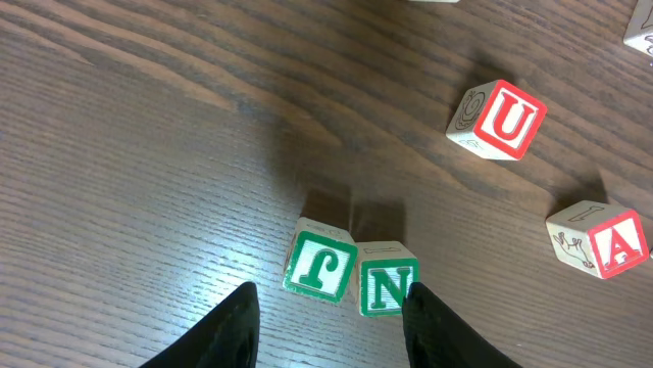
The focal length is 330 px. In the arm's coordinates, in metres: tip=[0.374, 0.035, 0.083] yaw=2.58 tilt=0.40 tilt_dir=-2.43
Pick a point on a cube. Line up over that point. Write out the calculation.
Cube: pixel (322, 251)
Going straight down, the gripper lands at: (310, 246)
Offset right in the image ≈ 0.007 m
Offset up in the image ≈ -0.003 m
Image right, in the arm's axes = (cos(yaw), sin(yaw)) = (cos(2.58), sin(2.58)) = (-0.846, 0.533)
Image up, in the arm's axes = (-sin(yaw), cos(yaw)) = (-0.533, -0.846)
Move = offset right × image right + offset up × image up = 0.007 × (-0.846, 0.533) + (-0.003) × (-0.533, -0.846) = (-0.004, 0.006) m
New position = tip + move = (0.374, 0.035) + (-0.004, 0.006) = (0.370, 0.041) m
Length of the move = √((-0.004)² + 0.006²) = 0.007 m
Lined up before moving (within 0.02 m)? 0.007 < 0.02, so yes
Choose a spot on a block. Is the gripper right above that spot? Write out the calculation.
Block: pixel (500, 116)
Going straight down, the gripper lands at: (310, 246)
Offset right in the image ≈ 0.092 m
Offset up in the image ≈ 0.062 m
Image right, in the arm's axes = (cos(yaw), sin(yaw)) = (cos(2.58), sin(2.58)) = (-0.846, 0.533)
Image up, in the arm's axes = (-sin(yaw), cos(yaw)) = (-0.533, -0.846)
Move = offset right × image right + offset up × image up = 0.092 × (-0.846, 0.533) + 0.062 × (-0.533, -0.846) = (-0.111, -0.003) m
New position = tip + move = (0.374, 0.035) + (-0.111, -0.003) = (0.263, 0.032) m
Length of the move = √((-0.111)² + (-0.003)²) = 0.111 m
Lined up (within 0.02 m)? 0.111 ≥ 0.02, so no
